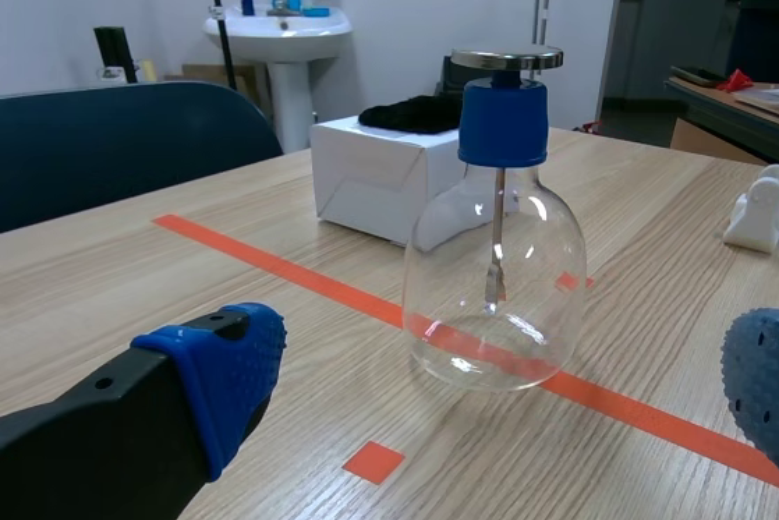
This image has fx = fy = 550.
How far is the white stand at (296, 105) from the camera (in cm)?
227.4
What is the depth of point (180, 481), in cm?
8.5
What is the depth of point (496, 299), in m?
0.249
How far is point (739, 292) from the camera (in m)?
0.388
